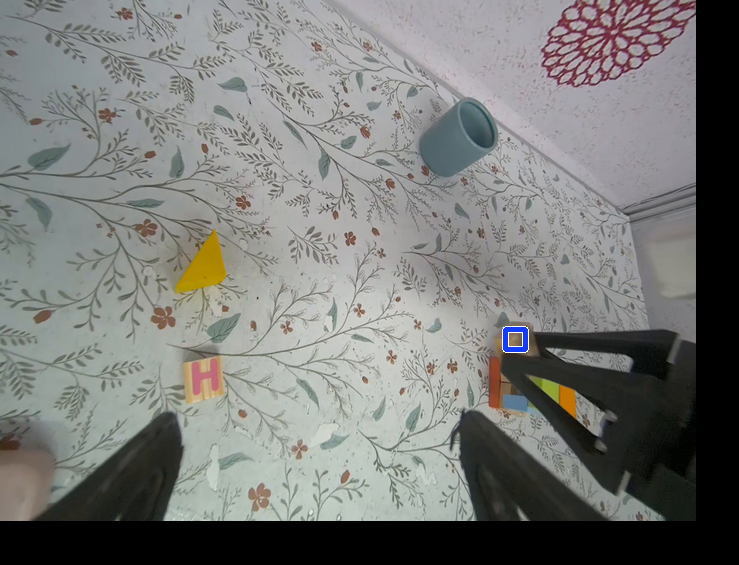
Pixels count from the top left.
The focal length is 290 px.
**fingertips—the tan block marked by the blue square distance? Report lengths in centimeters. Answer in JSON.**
{"estimate_cm": 18.3}

